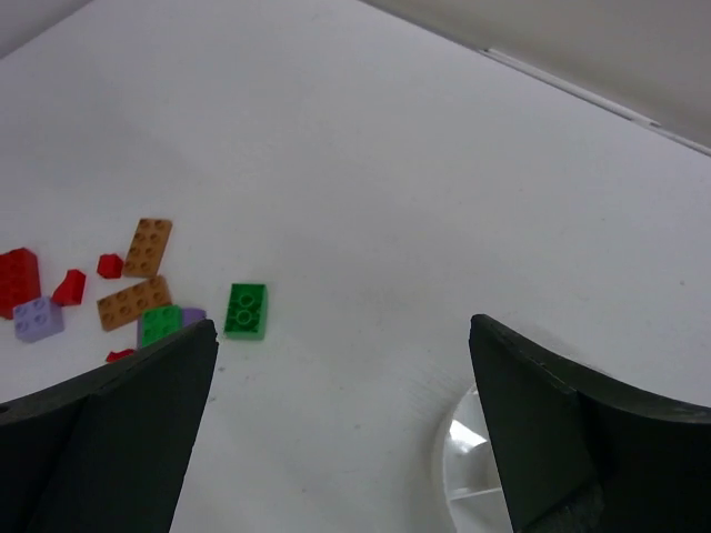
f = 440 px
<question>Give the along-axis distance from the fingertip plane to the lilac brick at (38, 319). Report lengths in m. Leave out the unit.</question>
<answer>0.137</answer>
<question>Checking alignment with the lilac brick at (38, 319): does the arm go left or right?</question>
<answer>left</answer>
